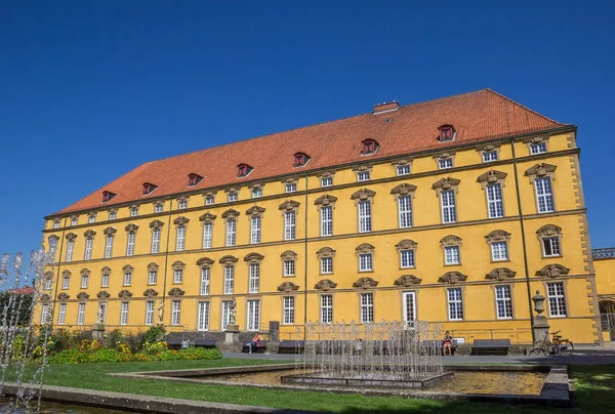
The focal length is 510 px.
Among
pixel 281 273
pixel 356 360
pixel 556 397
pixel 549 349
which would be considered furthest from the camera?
pixel 281 273

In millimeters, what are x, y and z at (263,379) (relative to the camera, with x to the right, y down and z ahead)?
(-1362, 5399, 15906)

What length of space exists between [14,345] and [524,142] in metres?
29.8

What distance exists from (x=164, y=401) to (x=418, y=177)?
2828cm

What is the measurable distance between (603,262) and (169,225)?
3640 centimetres

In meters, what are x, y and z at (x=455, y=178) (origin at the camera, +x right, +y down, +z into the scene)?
(9.80, -1.86, 33.66)

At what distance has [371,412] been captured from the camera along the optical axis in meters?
8.63

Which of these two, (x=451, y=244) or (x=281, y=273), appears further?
(x=281, y=273)

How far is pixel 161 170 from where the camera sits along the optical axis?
53688 mm

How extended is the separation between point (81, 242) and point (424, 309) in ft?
119

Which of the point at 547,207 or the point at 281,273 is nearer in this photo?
the point at 547,207

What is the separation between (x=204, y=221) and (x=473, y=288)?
23.3 meters

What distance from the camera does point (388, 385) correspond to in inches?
518

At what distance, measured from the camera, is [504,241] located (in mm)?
31266

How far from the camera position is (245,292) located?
40.0 metres

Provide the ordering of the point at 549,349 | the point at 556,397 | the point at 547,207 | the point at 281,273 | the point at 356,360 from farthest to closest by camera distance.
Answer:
the point at 281,273, the point at 547,207, the point at 549,349, the point at 356,360, the point at 556,397

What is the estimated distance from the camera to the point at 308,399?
33.9 feet

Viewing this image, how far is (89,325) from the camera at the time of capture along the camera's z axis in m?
47.4

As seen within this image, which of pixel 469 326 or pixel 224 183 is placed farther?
pixel 224 183

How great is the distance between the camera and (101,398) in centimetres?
987

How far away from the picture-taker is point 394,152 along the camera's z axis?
3650 centimetres

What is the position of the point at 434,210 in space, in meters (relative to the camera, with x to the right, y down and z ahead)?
(8.44, 0.24, 33.91)

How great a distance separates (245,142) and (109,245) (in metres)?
16.7
